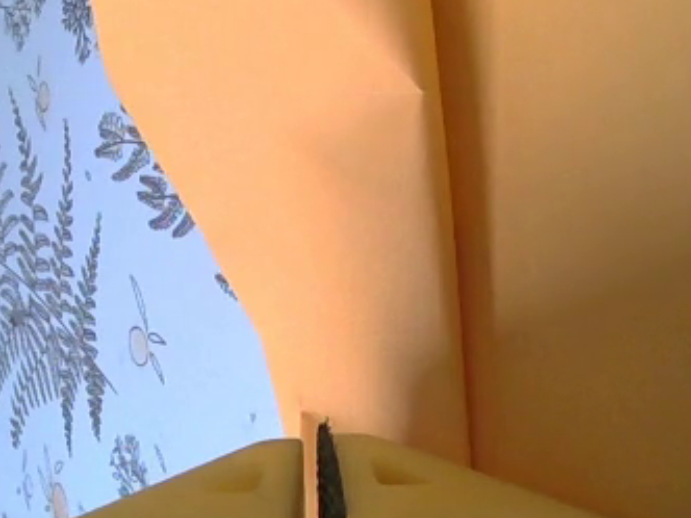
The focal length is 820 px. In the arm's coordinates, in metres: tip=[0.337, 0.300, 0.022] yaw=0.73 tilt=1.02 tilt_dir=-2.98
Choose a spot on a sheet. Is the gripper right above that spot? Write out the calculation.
Sheet: pixel (50, 348)
Where the gripper would land: (384, 458)
Error right in the image: about -0.126 m
Error up in the image: about -0.005 m (measured in the arm's xy plane; from this camera angle, the point appears above the landing spot)
Image right, in the arm's axes = (cos(yaw), sin(yaw)) = (cos(0.73), sin(0.73)) = (0.745, 0.667)
Image up, in the arm's axes = (-sin(yaw), cos(yaw)) = (-0.667, 0.745)
Move = error right * image right + error up * image up = -0.126 * (0.745, 0.667) + (-0.005) * (-0.667, 0.745) = (-0.091, -0.088) m
New position = tip + move = (0.337, 0.300) + (-0.091, -0.088) = (0.246, 0.212) m
Distance to move = sqrt((-0.091)^2 + (-0.088)^2) = 0.127 m
Lined up (within 0.02 m)? 0.127 >= 0.02, so no
